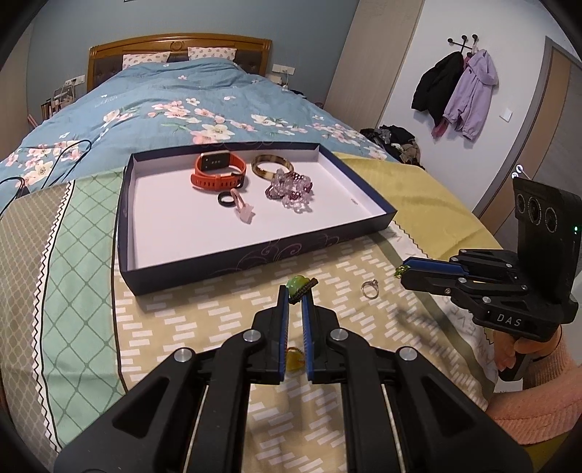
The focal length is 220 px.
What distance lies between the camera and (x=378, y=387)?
0.052 meters

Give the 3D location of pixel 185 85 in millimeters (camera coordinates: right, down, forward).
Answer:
(-620, -850, 960)

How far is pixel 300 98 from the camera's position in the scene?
48.18 inches

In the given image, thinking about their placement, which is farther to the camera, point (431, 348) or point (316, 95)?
point (316, 95)

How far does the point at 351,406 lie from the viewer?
4.8 centimetres

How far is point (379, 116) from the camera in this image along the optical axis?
182.0 centimetres

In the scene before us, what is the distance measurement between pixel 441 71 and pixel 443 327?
183.2 centimetres

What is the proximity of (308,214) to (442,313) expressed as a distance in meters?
0.199

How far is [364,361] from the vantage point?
0.065 meters

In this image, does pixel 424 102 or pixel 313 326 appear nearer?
pixel 313 326

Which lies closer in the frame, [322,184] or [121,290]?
[121,290]

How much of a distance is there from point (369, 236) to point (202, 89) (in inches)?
50.91

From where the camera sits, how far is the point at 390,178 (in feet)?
1.382

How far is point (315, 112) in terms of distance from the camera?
1073 millimetres

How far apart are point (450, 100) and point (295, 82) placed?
1.701 metres

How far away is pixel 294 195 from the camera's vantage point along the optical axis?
27.5 cm

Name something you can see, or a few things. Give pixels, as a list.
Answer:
- green-stoned ring [300, 284]

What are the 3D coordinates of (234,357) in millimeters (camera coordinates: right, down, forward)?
(-21, 42, 67)
